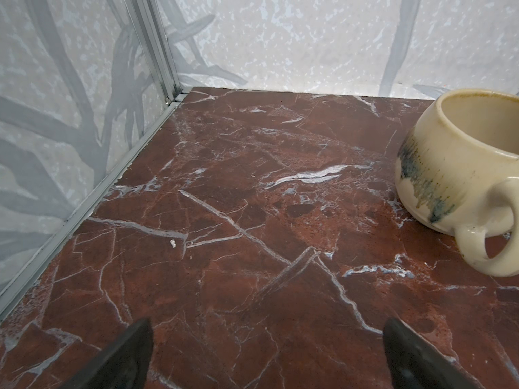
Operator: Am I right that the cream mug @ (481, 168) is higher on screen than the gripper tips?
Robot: Yes.
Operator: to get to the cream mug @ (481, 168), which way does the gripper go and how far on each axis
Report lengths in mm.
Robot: Right by 132mm, up by 42mm, forward by 72mm.
